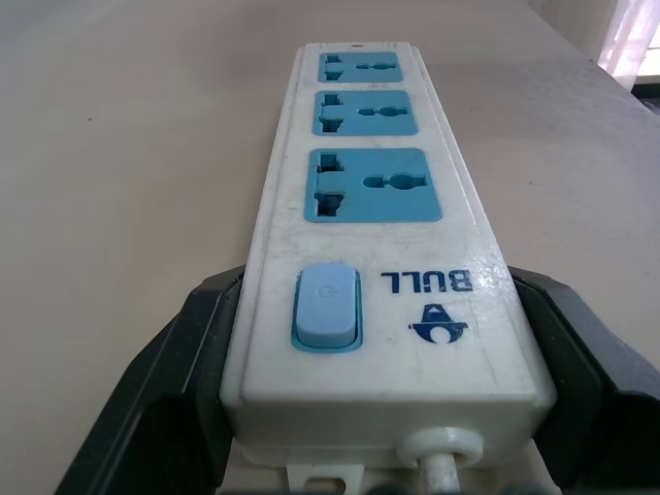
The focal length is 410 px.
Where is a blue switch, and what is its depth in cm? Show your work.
Pixel: (326, 311)
Endpoints: (294, 307), (359, 307)
Size in the image = 359 - 294 = 65 px
Actual size ≈ 1.2 cm
Depth = focal length · actual size / size in the image = 410 · 1.2 / 65 = 7.6 cm
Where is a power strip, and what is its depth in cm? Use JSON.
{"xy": [384, 351], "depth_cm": 7.0}
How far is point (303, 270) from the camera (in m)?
0.080
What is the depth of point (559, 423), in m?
0.064
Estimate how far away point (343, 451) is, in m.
0.076
